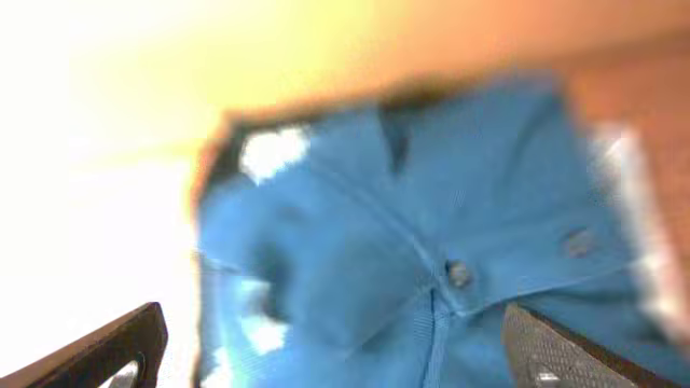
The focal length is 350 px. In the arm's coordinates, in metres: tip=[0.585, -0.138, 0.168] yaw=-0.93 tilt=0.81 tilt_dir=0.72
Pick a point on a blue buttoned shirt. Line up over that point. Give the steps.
Blue buttoned shirt: at (432, 216)
Going straight down, the gripper lands at: (358, 326)
Offset right in the image ~ 0.045 m
Offset up in the image ~ 0.062 m
Image right, in the arm's axes = (cos(yaw), sin(yaw)) = (cos(-0.93), sin(-0.93)) = (0.598, -0.802)
Image up, in the arm's axes = (-sin(yaw), cos(yaw)) = (0.802, 0.598)
Move = offset right * image right + offset up * image up = 0.045 * (0.598, -0.802) + 0.062 * (0.802, 0.598) = (0.077, 0.001) m
New position = tip + move = (0.585, -0.138) + (0.077, 0.001) = (0.662, -0.137) m
Length of the move = sqrt(0.077**2 + 0.001**2) = 0.077 m
Lined up already (within 0.02 m)? 0.077 >= 0.02, so no
